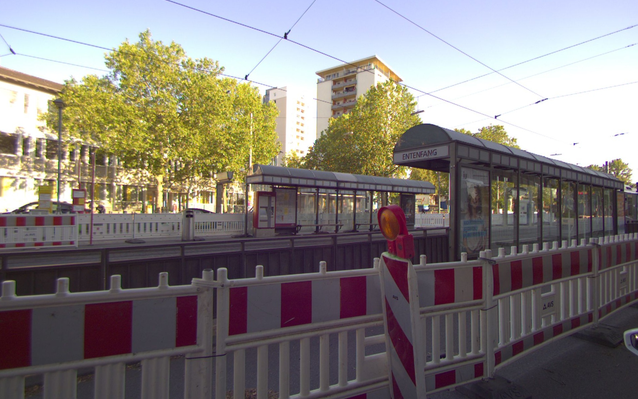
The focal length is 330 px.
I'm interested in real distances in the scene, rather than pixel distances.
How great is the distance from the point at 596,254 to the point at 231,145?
108 ft

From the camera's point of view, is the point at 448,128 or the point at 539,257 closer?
the point at 539,257

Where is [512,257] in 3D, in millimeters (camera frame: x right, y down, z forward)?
(4765, 1372, 8110)

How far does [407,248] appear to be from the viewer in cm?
581

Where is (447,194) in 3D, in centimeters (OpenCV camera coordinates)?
(259, -10, 662)

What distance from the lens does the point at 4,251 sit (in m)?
2.82

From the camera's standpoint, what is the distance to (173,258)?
8978 millimetres

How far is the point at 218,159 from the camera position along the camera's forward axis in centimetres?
3270

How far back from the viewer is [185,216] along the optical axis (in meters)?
12.7

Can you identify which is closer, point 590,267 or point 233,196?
point 590,267

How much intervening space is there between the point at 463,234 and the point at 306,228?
35.6 ft

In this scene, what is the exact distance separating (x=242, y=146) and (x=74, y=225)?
27.5 metres

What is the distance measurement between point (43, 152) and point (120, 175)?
748 centimetres

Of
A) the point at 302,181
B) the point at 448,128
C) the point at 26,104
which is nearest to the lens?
the point at 448,128

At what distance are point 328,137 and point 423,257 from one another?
153 feet

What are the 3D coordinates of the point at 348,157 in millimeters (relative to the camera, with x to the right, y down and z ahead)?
(4431, -6164, 49936)

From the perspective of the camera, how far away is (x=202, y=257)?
30.3 ft

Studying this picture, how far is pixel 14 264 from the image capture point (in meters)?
8.73

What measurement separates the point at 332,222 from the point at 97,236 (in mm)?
10139

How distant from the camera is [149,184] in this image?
41.3 metres

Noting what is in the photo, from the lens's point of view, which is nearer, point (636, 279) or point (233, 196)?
point (636, 279)

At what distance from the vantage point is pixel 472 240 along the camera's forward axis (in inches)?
275

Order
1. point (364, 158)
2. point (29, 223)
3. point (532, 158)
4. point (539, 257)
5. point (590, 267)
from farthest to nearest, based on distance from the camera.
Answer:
point (364, 158) > point (29, 223) > point (532, 158) > point (590, 267) > point (539, 257)
